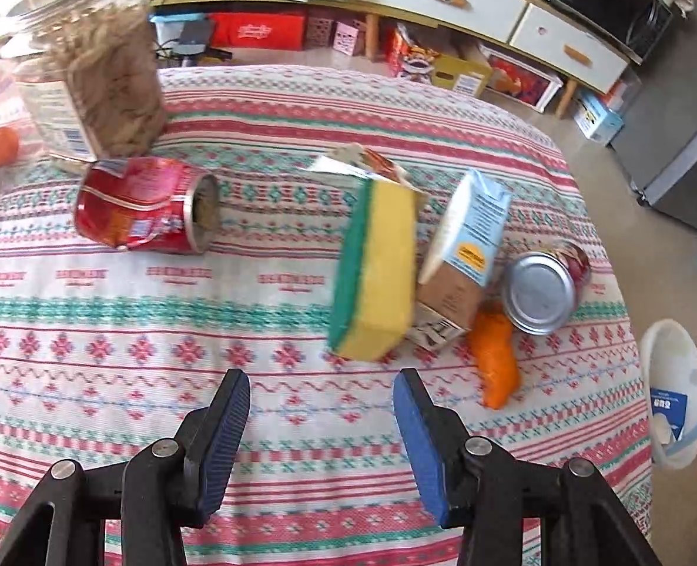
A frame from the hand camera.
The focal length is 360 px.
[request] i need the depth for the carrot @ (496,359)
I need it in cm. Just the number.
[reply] 21.1
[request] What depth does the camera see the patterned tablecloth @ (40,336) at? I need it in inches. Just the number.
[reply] 6.3
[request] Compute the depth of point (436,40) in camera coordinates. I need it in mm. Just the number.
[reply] 877
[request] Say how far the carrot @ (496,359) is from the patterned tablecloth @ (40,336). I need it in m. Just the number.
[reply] 0.290
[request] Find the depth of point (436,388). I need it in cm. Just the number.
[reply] 21.0
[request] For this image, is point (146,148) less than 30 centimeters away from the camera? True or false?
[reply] True.
